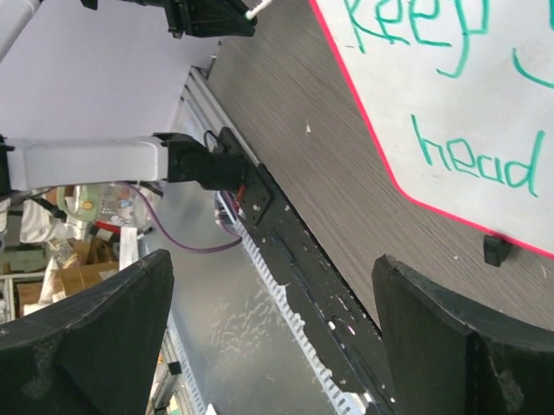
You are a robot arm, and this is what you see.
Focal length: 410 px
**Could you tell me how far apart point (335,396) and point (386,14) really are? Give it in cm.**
44.4cm

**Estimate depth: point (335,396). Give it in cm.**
50.7cm

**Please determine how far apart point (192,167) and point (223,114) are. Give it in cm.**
18.9cm

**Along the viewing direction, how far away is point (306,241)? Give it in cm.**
56.1cm

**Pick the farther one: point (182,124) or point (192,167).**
point (182,124)

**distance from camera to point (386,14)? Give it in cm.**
24.2cm

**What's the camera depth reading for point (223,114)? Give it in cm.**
74.7cm

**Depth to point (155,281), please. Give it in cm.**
12.7cm

